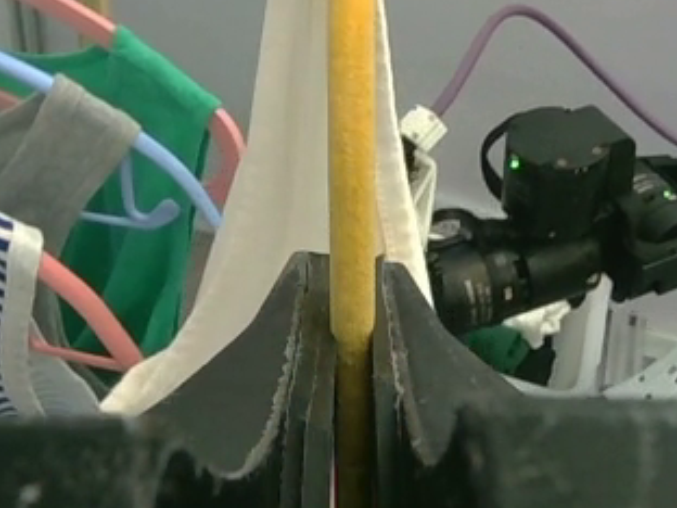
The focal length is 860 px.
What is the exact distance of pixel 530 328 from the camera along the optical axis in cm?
87.8

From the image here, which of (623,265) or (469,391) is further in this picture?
(623,265)

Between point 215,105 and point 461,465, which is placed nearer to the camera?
point 461,465

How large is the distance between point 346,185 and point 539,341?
82.0 cm

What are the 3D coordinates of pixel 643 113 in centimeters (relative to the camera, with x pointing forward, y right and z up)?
(83.6, 30.7, 14.0)

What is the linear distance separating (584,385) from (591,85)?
30.5 centimetres

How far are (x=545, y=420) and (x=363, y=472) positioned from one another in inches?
3.00

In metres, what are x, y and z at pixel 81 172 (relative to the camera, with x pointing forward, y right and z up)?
(0.446, -0.133, 0.043)

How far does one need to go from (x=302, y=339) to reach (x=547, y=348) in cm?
84.4

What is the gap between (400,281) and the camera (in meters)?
0.12

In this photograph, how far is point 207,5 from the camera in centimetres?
95.8

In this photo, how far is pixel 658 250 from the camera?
48.6cm

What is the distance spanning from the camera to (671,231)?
1.588 ft

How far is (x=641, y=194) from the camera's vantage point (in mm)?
488

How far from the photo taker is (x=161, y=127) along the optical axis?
1.679 feet

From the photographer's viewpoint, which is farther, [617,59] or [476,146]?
[476,146]

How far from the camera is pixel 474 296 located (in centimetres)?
47.3

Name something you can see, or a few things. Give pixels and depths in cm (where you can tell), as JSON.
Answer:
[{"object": "white cloth", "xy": [289, 135]}, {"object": "yellow bar", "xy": [354, 29], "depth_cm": 10.5}]
